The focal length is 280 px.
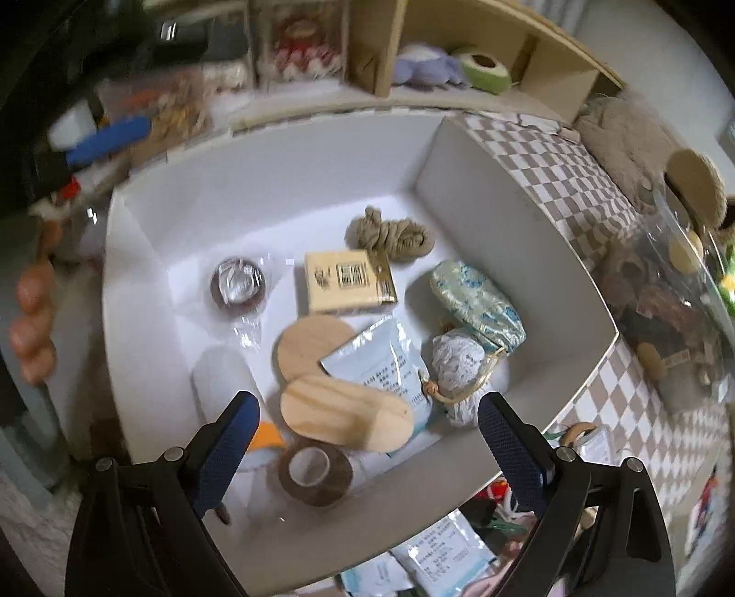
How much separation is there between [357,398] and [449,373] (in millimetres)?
75

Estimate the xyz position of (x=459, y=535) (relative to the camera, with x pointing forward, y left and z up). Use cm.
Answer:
(16.7, -7.0, -17.3)

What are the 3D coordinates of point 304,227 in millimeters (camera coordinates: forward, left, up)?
(278, 68, 91)

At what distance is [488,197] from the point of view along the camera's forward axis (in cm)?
23.6

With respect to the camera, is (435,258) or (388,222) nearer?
(388,222)

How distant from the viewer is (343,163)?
241mm

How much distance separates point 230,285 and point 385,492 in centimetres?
19.0

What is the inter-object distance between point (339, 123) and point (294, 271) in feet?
0.460

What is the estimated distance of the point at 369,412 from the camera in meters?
0.181

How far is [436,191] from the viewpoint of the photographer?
29.3cm

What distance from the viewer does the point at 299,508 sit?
17.6cm

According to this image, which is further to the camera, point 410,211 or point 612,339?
point 410,211

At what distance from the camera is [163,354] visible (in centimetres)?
16.3

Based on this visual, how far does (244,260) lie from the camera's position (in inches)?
8.37

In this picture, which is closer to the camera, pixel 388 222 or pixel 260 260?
pixel 260 260

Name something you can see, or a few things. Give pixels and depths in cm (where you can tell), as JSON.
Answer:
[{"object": "patterned pouch", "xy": [478, 303], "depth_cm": 24.6}, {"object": "white box", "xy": [496, 193], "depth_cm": 22.5}, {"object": "sachet", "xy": [386, 363], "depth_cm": 21.1}, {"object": "wrapped white ball", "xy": [454, 363], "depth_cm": 20.9}, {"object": "wooden ring", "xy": [579, 432]}, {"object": "yellow tissue pack", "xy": [347, 279], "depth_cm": 23.2}]

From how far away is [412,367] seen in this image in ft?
0.719

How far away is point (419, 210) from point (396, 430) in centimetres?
24.7
